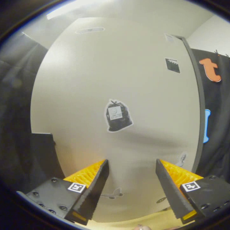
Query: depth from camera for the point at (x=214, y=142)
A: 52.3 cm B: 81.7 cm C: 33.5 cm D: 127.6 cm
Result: A
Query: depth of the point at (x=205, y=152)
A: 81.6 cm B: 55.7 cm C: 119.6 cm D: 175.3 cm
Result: B
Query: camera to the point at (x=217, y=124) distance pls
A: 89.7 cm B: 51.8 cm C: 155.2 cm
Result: B
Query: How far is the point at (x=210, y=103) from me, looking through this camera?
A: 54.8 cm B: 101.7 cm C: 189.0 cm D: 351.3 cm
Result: A
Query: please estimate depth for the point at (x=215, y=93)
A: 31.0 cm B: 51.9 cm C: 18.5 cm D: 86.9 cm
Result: B
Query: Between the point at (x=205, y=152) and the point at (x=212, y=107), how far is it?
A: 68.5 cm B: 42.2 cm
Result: B
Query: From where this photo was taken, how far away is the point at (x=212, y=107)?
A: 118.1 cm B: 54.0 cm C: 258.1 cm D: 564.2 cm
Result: B
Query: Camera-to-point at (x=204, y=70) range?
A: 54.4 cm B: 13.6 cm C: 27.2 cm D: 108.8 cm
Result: A
